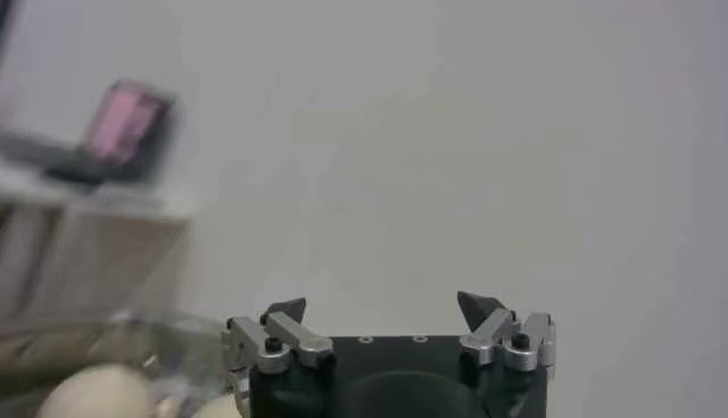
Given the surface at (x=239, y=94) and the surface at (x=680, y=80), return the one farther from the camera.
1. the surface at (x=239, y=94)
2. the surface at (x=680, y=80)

1

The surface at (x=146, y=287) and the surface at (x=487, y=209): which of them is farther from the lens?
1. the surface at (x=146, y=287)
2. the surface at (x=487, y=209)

1

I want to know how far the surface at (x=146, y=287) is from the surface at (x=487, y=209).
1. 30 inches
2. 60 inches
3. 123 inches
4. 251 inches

1

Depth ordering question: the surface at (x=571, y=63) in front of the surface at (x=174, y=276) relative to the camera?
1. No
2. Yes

2

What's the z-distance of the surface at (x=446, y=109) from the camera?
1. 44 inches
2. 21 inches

2

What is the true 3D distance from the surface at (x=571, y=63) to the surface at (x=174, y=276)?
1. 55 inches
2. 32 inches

2

